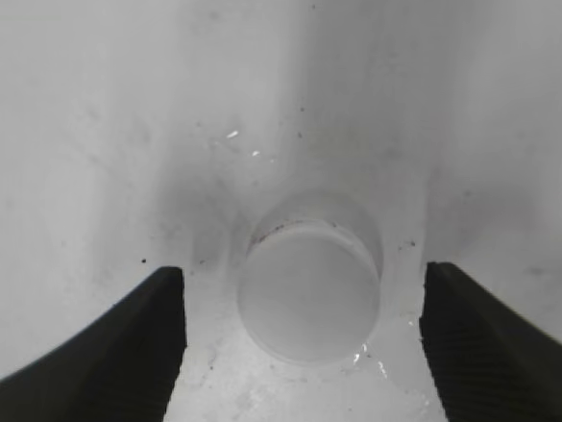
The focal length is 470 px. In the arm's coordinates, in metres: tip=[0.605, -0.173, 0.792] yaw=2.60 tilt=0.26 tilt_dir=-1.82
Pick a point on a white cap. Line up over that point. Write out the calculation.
White cap: at (307, 291)
Spot straight below the gripper: (307, 281)
Error right in the picture ≈ 0.001 m
Error up in the picture ≈ -0.003 m
Picture right, in the arm's axes = (cos(yaw), sin(yaw)) = (cos(2.60), sin(2.60)) = (-0.857, 0.516)
Picture up, in the arm's axes = (-sin(yaw), cos(yaw)) = (-0.516, -0.857)
Move = error right · picture right + error up · picture up = 0.001 · (-0.857, 0.516) + (-0.003) · (-0.516, -0.857) = (0.001, 0.003) m
Target = tip + move = (0.605, -0.173) + (0.001, 0.003) = (0.606, -0.170) m
Distance to move = √(0.001² + 0.003²) = 0.003 m
Already lined up (within 0.02 m)? 0.003 < 0.02, so yes
